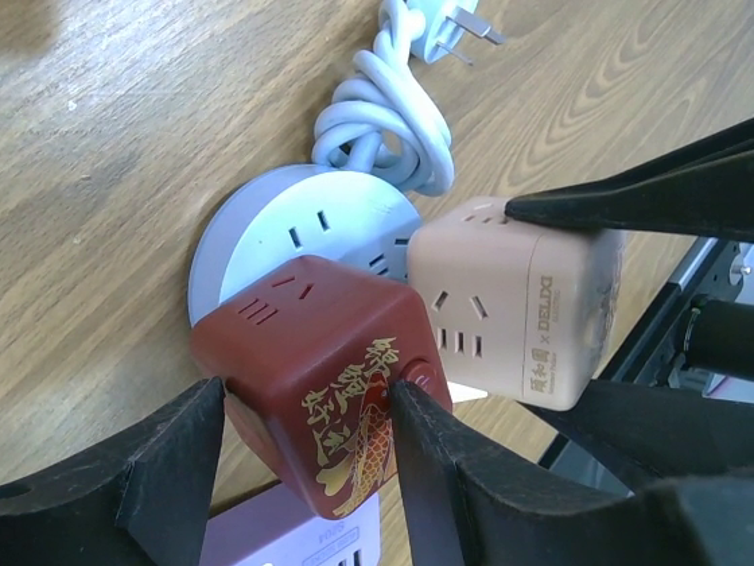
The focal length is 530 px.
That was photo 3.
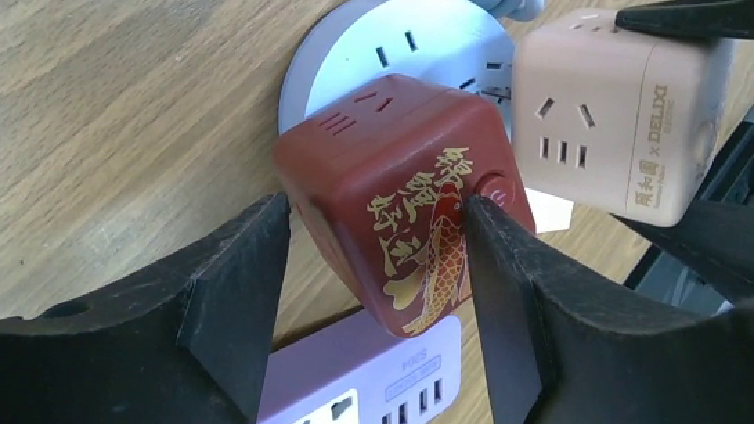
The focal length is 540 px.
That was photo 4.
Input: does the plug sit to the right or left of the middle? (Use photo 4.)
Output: right
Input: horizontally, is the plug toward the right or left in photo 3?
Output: right
